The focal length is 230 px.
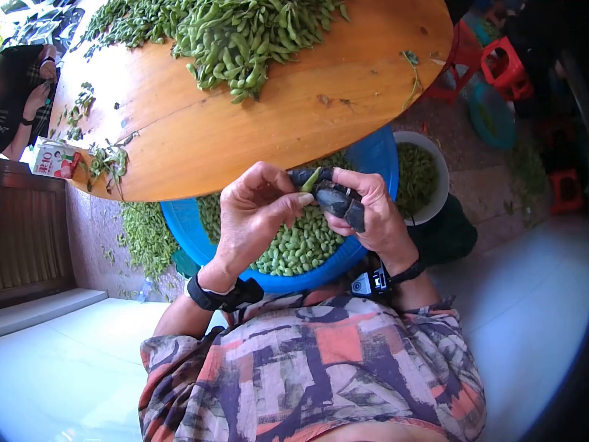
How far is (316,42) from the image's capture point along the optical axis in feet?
0.847

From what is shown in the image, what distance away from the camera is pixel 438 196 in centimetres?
67.5

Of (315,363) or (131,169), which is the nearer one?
(315,363)

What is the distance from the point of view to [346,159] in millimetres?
450

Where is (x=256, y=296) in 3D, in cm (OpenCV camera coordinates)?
(-5.0, 10.6, 30.2)

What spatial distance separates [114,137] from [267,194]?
0.292 meters

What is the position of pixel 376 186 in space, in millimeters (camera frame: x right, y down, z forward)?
(89, -36, 229)

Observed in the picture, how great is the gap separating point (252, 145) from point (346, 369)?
0.293 meters

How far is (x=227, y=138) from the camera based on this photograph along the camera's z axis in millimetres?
275

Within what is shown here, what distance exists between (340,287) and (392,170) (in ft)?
0.652

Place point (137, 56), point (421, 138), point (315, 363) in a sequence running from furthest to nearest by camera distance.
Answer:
1. point (421, 138)
2. point (137, 56)
3. point (315, 363)

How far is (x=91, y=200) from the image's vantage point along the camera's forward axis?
1.070 metres

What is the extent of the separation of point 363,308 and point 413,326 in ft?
0.296

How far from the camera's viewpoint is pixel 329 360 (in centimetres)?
22.4

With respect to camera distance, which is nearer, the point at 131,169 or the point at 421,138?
the point at 131,169

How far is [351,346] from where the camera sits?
0.241 meters

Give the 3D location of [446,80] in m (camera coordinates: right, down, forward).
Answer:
(0.960, -0.803, 0.924)

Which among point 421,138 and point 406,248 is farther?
point 421,138

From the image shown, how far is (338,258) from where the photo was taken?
0.351m

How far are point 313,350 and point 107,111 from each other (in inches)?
20.23

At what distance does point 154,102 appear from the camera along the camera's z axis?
27.1 cm

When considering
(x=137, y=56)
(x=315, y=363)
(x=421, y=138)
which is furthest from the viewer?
(x=421, y=138)

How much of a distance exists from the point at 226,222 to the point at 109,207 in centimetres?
133.5
